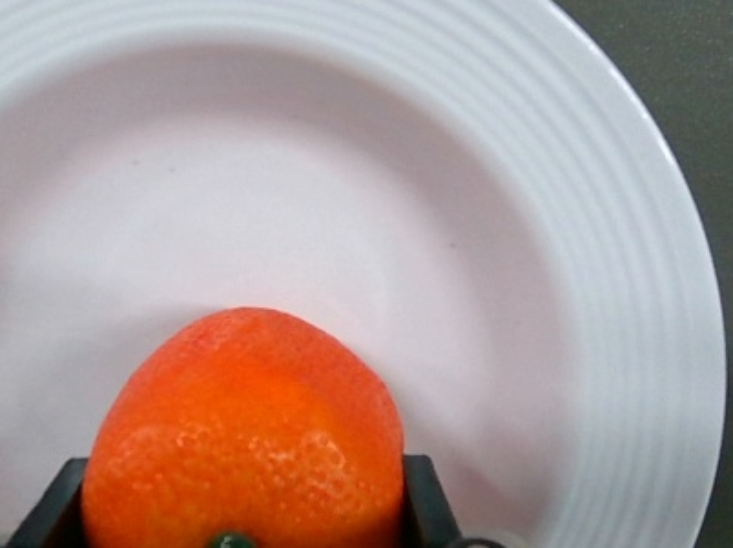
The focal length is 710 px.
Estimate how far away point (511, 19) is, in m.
0.148
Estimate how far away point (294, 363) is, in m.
0.141
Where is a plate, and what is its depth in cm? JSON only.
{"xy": [154, 102], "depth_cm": 16.1}
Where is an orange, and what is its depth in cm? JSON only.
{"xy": [243, 479], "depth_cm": 12.3}
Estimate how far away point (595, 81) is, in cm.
14.9
